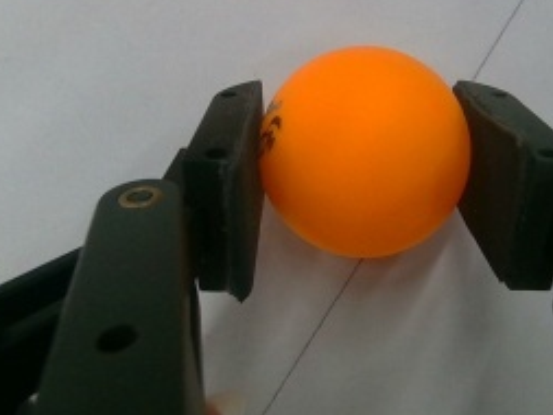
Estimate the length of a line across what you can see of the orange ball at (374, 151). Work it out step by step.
Physical size ≈ 3.6 cm
Edge pixels: (261, 151), (468, 151)
Size in the image = 468 - 261 = 207 px
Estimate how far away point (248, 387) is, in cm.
9.8
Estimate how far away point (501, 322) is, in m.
0.105
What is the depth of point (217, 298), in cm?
10.3
